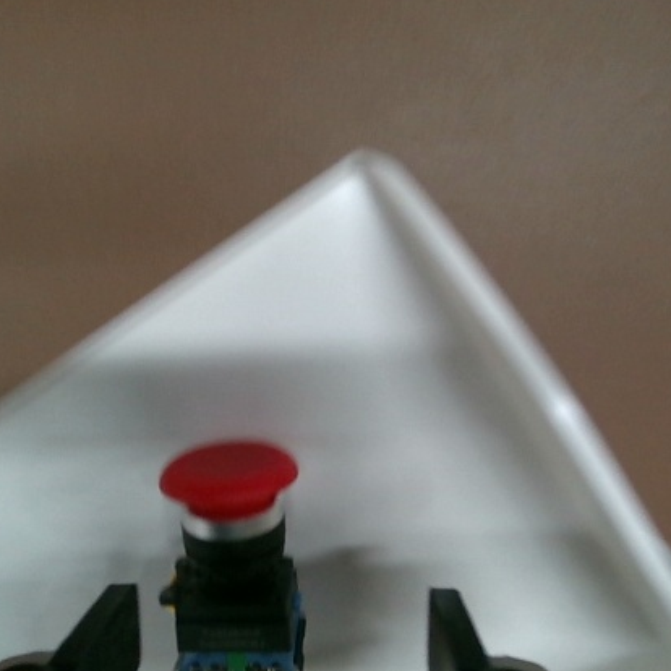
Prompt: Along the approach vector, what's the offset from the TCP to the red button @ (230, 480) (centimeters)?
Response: 1.3 cm.

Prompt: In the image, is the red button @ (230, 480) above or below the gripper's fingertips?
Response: Above.

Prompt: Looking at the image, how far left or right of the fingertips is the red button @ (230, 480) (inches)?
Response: Left 0.6 in.

